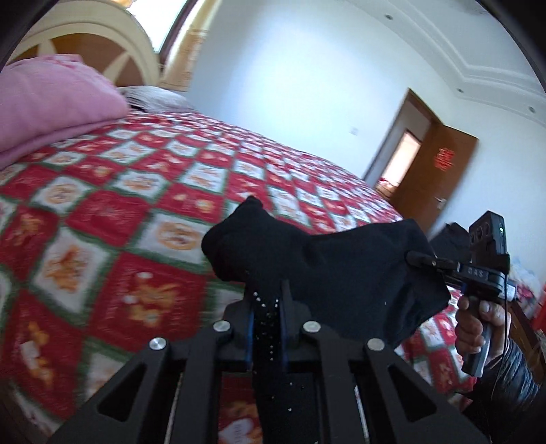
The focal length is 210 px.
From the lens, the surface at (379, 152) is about 232 cm away.
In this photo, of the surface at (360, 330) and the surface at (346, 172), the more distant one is the surface at (346, 172).
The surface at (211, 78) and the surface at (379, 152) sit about 225 cm from each other.
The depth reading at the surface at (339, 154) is 234 cm.
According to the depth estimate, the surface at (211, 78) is 176 cm from the camera.
